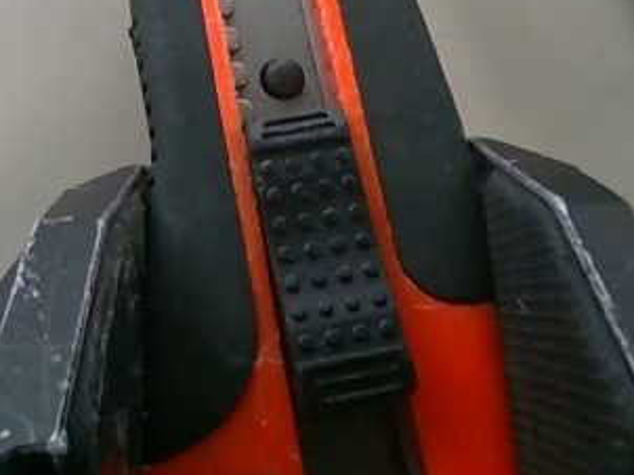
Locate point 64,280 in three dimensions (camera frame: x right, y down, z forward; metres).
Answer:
(-0.020, 0.003, 0.066)

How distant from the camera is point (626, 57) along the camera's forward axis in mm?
119

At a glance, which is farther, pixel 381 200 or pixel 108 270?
pixel 381 200

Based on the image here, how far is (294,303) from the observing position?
0.082 metres

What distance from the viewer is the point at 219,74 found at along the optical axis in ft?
0.298

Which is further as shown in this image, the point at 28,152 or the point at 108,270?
the point at 28,152

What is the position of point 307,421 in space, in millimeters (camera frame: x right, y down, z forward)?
(-1, 17, 81)

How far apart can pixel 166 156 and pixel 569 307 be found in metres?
0.043

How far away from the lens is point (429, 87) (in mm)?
92

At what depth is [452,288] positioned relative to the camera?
0.086 metres

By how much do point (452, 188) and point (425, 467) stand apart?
0.028 m

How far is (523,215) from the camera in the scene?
0.255 feet

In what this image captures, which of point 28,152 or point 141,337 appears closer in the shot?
point 141,337

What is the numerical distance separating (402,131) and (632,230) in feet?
0.090

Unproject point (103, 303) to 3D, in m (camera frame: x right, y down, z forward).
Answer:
(-0.017, 0.005, 0.066)

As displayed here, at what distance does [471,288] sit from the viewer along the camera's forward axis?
0.086 meters

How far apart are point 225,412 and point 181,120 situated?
31 millimetres

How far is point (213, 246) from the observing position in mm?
84

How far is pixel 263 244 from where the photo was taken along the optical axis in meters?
0.085

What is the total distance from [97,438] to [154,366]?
0.060ft
